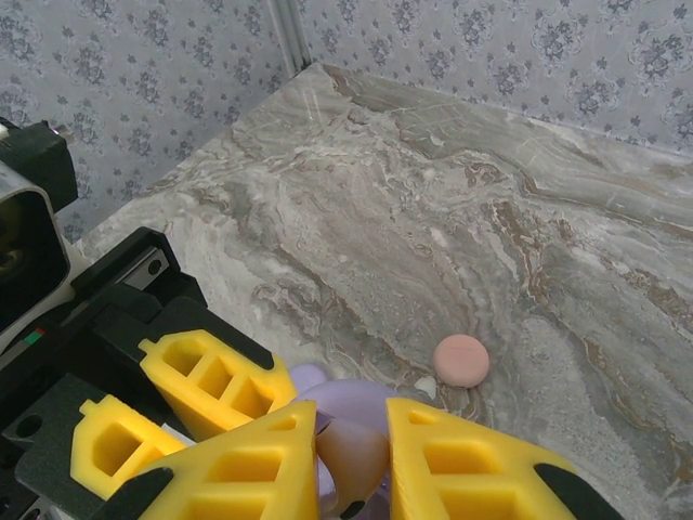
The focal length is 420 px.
Input: how far apart pixel column 305, row 28 and the pink round case at pixel column 460, row 359
(A) 69 cm
(B) 142 cm
Output: A
Input: how far apart pixel column 657, row 477 and pixel column 251, row 215
(A) 24 cm
(B) 12 cm
(C) 6 cm
(D) 50 cm
Output: D
Input: how far apart pixel column 178, row 317 and pixel column 101, row 221
(A) 335 cm
(B) 66 cm
(C) 113 cm
(D) 195 cm
Output: B
Input: how far apart pixel column 638, row 181 and pixel column 572, row 401
(A) 91 cm
(B) 62 cm
(C) 29 cm
(D) 42 cm
Output: C
Input: Tell me: pixel column 657, row 477 or pixel column 101, row 221, which is nearer the camera?
(A) pixel column 101, row 221
(B) pixel column 657, row 477
Output: B
Input: How much distance separates the camera from the pink round case at pixel column 460, row 359?
(A) 38 cm
(B) 64 cm
Output: A
Input: Estimate the distance from the camera to pixel column 305, row 28.
(A) 79 cm
(B) 148 cm
(C) 277 cm
(D) 520 cm
Output: A
